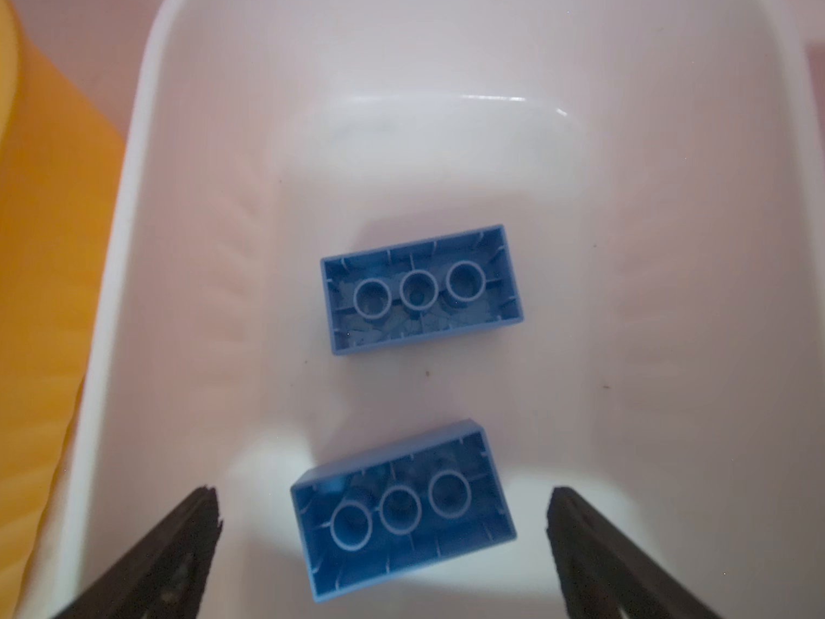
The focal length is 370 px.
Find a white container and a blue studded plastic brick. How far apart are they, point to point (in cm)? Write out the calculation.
White container: at (357, 112), depth ~ 15.5 cm
Blue studded plastic brick: at (404, 506), depth ~ 11.5 cm
Offset in the image plane ~ 13.7 cm
Depth offset = 15.5 - 11.5 = 4.0 cm
Distance = sqrt(offset in the image plane**2 + depth offset**2) = sqrt(13.7**2 + 4.0**2) = 14.3 cm
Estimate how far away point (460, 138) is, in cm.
15.3
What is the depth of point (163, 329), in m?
0.099
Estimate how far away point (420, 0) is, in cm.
12.1
